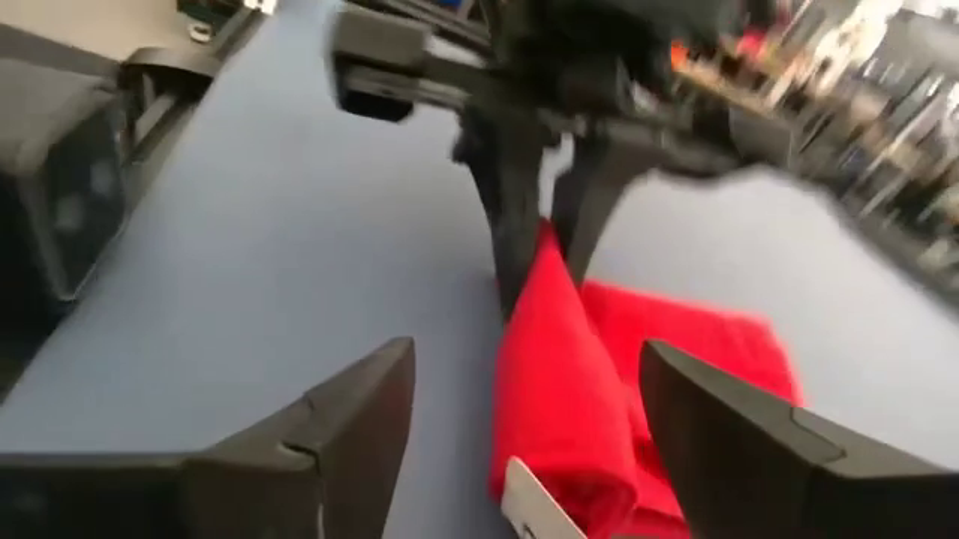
(1) sideways + vertical offset from gripper axis to the small white tag seen at (528, 499)
(Unit: cm) Count left and up as positive.
Solution: (0, -4)
